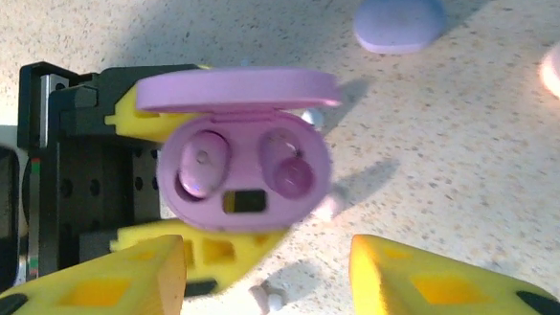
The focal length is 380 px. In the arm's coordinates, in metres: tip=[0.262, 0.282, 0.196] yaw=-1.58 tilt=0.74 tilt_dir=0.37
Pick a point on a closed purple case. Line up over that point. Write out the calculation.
Closed purple case: pixel (399, 21)
Spot straight below the gripper: (352, 218)
Offset right in the image ~ 0.043 m
Offset up in the image ~ 0.128 m
Image right, in the arm's axes = (cos(yaw), sin(yaw)) = (cos(-1.58), sin(-1.58)) = (-0.009, -1.000)
Image up, in the arm's axes = (-sin(yaw), cos(yaw)) = (1.000, -0.009)
Move = offset right * image right + offset up * image up = 0.043 * (-0.009, -1.000) + 0.128 * (1.000, -0.009) = (0.128, -0.044) m
New position = tip + move = (0.262, 0.282) + (0.128, -0.044) = (0.390, 0.238) m
Distance to move = sqrt(0.128**2 + (-0.044)**2) = 0.135 m
Lined up before the move (within 0.02 m)? 0.135 >= 0.02, so no
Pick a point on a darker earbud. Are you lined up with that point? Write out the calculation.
Darker earbud: pixel (204, 160)
Spot straight below the gripper: (352, 218)
Offset right in the image ~ -0.026 m
Offset up in the image ~ 0.026 m
Image right, in the arm's axes = (cos(yaw), sin(yaw)) = (cos(-1.58), sin(-1.58)) = (-0.009, -1.000)
Image up, in the arm's axes = (-sin(yaw), cos(yaw)) = (1.000, -0.009)
Move = offset right * image right + offset up * image up = -0.026 * (-0.009, -1.000) + 0.026 * (1.000, -0.009) = (0.026, 0.026) m
New position = tip + move = (0.262, 0.282) + (0.026, 0.026) = (0.288, 0.308) m
Distance to move = sqrt(0.026**2 + 0.026**2) = 0.037 m
Lined up (within 0.02 m)? 0.037 >= 0.02, so no
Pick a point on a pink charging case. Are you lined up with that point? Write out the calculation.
Pink charging case: pixel (241, 179)
Spot straight below the gripper: (352, 218)
Offset right in the image ~ -0.016 m
Offset up in the image ~ 0.020 m
Image right, in the arm's axes = (cos(yaw), sin(yaw)) = (cos(-1.58), sin(-1.58)) = (-0.009, -1.000)
Image up, in the arm's axes = (-sin(yaw), cos(yaw)) = (1.000, -0.009)
Move = offset right * image right + offset up * image up = -0.016 * (-0.009, -1.000) + 0.020 * (1.000, -0.009) = (0.020, 0.016) m
New position = tip + move = (0.262, 0.282) + (0.020, 0.016) = (0.282, 0.298) m
Distance to move = sqrt(0.020**2 + 0.016**2) = 0.026 m
Lined up (within 0.02 m)? 0.026 >= 0.02, so no
